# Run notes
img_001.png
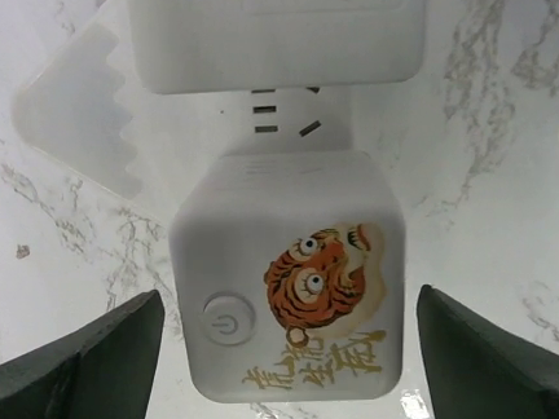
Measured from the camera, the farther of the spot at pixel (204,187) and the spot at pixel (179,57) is the spot at pixel (204,187).
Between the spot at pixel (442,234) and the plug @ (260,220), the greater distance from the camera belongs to the spot at pixel (442,234).
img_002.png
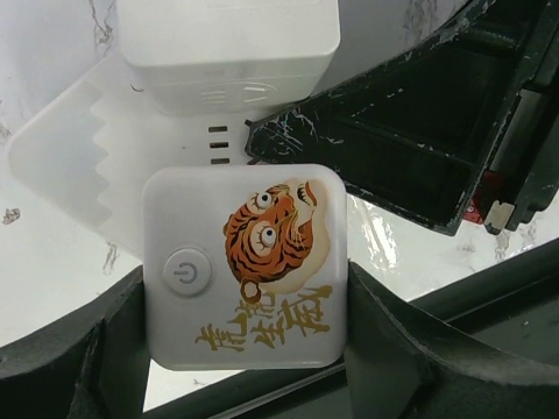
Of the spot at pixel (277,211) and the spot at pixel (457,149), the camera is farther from the spot at pixel (457,149).
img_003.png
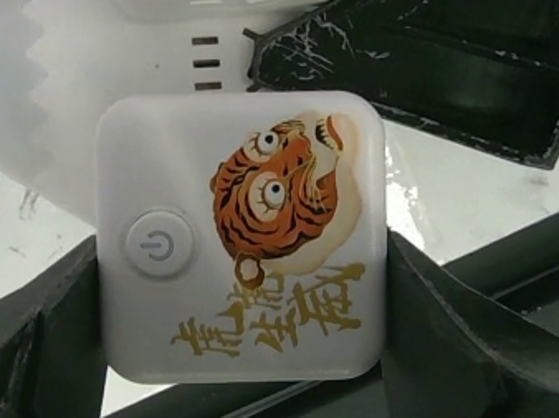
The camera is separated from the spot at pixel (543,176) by 27 cm.
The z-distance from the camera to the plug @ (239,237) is 13 cm.
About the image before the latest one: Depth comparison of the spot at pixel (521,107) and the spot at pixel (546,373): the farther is the spot at pixel (521,107).
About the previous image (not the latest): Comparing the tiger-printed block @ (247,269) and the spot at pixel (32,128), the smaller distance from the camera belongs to the tiger-printed block @ (247,269).
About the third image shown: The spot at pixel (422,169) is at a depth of 26 cm.
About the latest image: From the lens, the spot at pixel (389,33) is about 17 cm away.
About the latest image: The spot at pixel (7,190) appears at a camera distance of 23 cm.
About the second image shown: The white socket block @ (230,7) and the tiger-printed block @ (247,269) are 8 cm apart.
